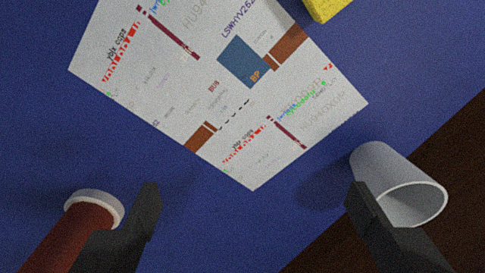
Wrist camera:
[request] What depth would a depth sensor at the camera report for the spot at (160, 134)?
[reply] 31.0 cm
[request] Determine if the end effector, advanced 10 cm along its pointing direction, would still be short of the sheet of paper near (218, 79). Reply YES or NO.
[reply] YES
[request] from the fingertips, is the spot at (355, 105) under 9 cm away
Reply YES or NO.
[reply] NO
